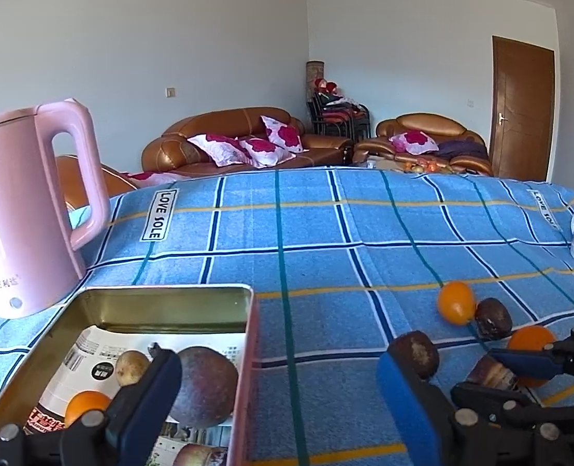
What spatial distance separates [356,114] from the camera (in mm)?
3793

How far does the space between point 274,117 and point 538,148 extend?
343.2 centimetres

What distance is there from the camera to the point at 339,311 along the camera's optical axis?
25.4 centimetres

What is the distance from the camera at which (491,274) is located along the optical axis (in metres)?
0.296

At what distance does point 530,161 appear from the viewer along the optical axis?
10.575ft

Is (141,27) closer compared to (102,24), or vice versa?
(102,24)

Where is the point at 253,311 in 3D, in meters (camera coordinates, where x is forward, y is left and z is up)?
(0.194, 0.021, -0.049)

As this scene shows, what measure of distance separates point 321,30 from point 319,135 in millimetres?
1906

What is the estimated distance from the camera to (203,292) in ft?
0.709

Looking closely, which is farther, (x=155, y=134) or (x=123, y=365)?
(x=155, y=134)

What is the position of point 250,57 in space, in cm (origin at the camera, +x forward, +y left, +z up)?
(321.7, 39.1, 202.7)

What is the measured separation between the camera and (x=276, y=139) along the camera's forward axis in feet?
9.760

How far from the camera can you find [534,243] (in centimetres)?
36.5

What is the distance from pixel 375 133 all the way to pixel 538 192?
393.3cm

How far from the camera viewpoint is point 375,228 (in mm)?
374

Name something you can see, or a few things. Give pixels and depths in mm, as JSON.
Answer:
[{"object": "pink tin", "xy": [163, 303], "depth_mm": 223}, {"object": "pink kettle", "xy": [21, 212], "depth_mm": 237}, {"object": "small brown fruit", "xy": [131, 366], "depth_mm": 172}, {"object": "large purple fruit", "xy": [202, 393], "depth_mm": 139}]

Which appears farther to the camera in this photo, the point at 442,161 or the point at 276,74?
the point at 276,74

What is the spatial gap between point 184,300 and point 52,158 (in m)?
0.228
